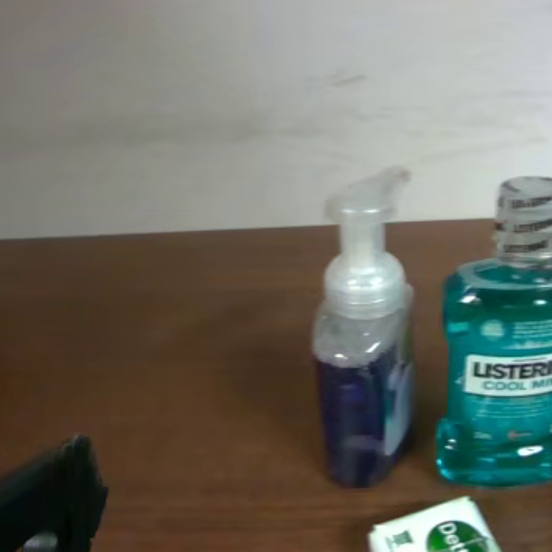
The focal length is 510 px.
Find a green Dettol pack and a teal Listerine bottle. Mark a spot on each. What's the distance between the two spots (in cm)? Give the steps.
Green Dettol pack: pixel (443, 535), depth ≈ 23.6 cm
Teal Listerine bottle: pixel (526, 297), depth ≈ 22.4 cm
Offset across the image ≈ 11.7 cm
Depth offset = 23.6 − 22.4 = 1.2 cm
Straight-line distance = √(offset across the image² + depth offset²) = √(11.7² + 1.2²) = 11.8 cm
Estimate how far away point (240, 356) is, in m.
0.417
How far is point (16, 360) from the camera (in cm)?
43.3
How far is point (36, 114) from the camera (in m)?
0.594
